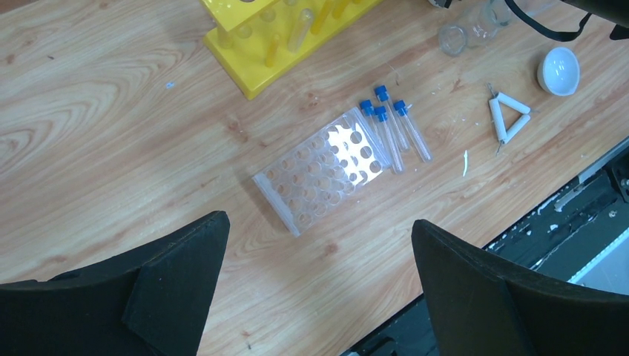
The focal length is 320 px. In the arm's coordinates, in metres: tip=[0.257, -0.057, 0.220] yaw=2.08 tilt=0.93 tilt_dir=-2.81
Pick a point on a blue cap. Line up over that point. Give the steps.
Blue cap: at (380, 89)
Going straight down, the gripper lands at: (279, 205)
Error right in the image ≈ 0.116 m
Error up in the image ≈ 0.134 m
Image right, in the arm's axes = (cos(yaw), sin(yaw)) = (cos(2.08), sin(2.08)) = (-0.487, 0.873)
Image up, in the arm's axes = (-sin(yaw), cos(yaw)) = (-0.873, -0.487)
Move = error right * image right + error up * image up = 0.116 * (-0.487, 0.873) + 0.134 * (-0.873, -0.487) = (-0.173, 0.036) m
New position = tip + move = (0.257, -0.057) + (-0.173, 0.036) = (0.084, -0.021) m
Distance to move = sqrt((-0.173)^2 + 0.036^2) = 0.177 m
Already lined up (within 0.02 m)? 0.177 >= 0.02, so no
